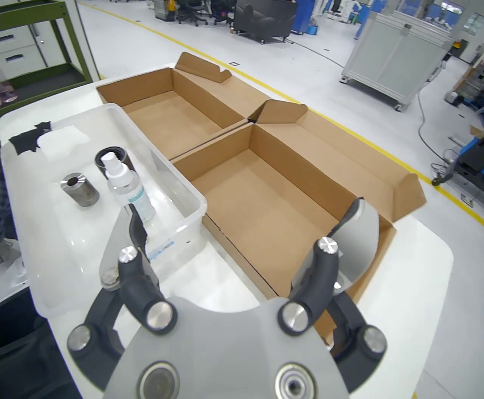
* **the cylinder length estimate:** 6 cm
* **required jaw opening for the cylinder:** 4 cm
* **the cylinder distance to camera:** 29 cm
